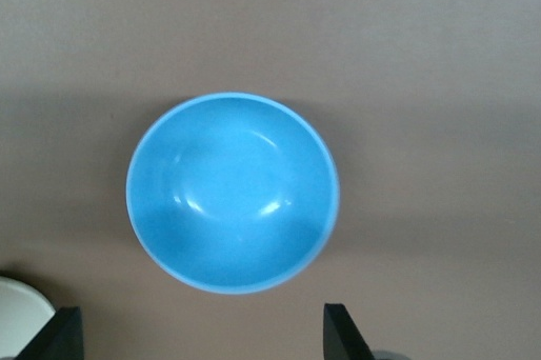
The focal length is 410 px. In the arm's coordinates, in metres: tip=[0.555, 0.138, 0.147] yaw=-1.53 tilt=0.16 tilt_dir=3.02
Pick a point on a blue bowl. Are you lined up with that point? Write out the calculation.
Blue bowl: at (233, 185)
Going straight down, the gripper lands at: (222, 194)
Gap right in the image ~ 0.008 m
Gap up in the image ~ 0.006 m
Image right, in the arm's axes = (cos(yaw), sin(yaw)) = (cos(-1.53), sin(-1.53)) = (0.041, -0.999)
Image up, in the arm's axes = (-sin(yaw), cos(yaw)) = (0.999, 0.041)
Move = gap right * image right + gap up * image up = 0.008 * (0.041, -0.999) + 0.006 * (0.999, 0.041) = (0.006, -0.008) m
Target = tip + move = (0.555, 0.138) + (0.006, -0.008) = (0.561, 0.130) m
Length of the move = sqrt(0.006**2 + (-0.008)**2) = 0.010 m
Lined up (within 0.02 m)? 0.010 < 0.02, so yes
